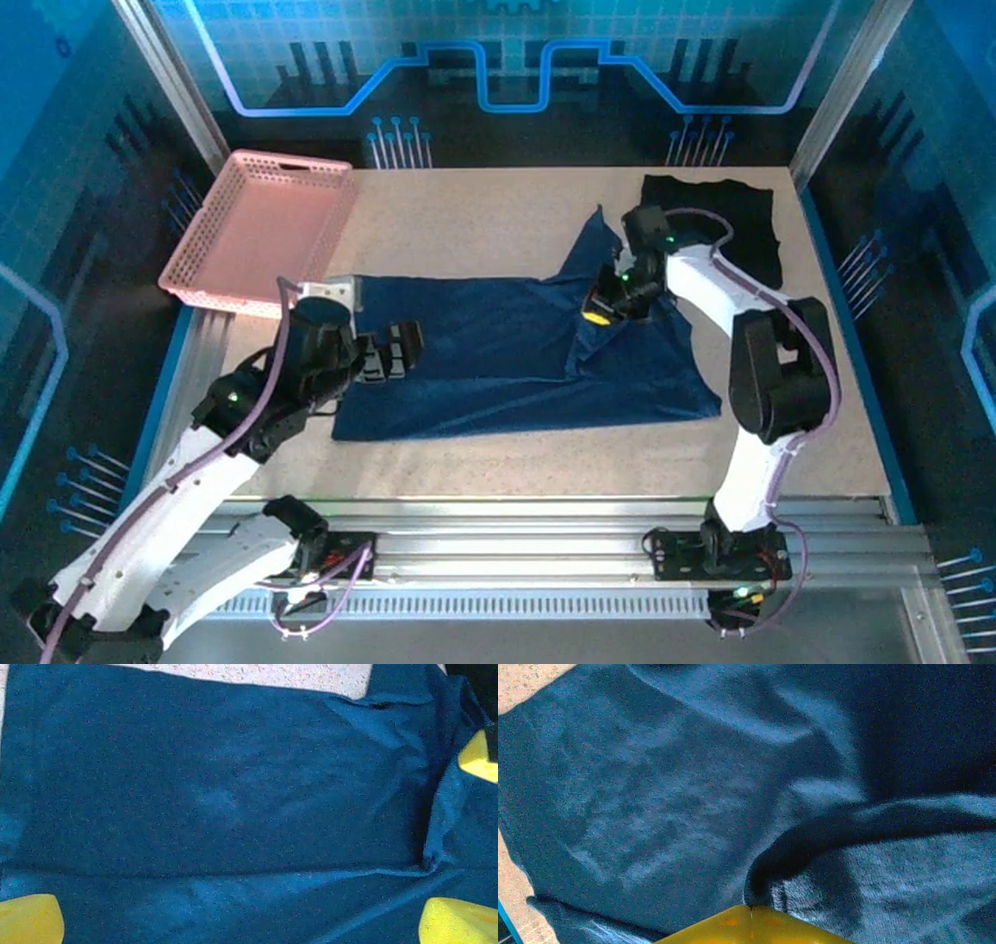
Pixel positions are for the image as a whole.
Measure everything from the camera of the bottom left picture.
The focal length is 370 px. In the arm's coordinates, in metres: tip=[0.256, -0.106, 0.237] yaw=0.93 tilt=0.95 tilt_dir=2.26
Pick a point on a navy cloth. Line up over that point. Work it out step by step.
Navy cloth: at (216, 801)
Spot straight below the gripper: (152, 938)
Error right in the picture ~ 0.049 m
Error up in the picture ~ 0.122 m
Picture right, in the arm's axes = (cos(yaw), sin(yaw)) = (cos(0.93), sin(0.93)) = (0.598, 0.802)
Picture up, in the arm's axes = (-sin(yaw), cos(yaw)) = (-0.802, 0.598)
Move = error right * picture right + error up * picture up = 0.049 * (0.598, 0.802) + 0.122 * (-0.802, 0.598) = (-0.069, 0.112) m
Target = tip + move = (0.256, -0.106) + (-0.069, 0.112) = (0.187, 0.006) m
Length of the move = sqrt((-0.069)**2 + 0.112**2) = 0.132 m
Lined up before the move (within 0.02 m)? 0.132 >= 0.02, so no
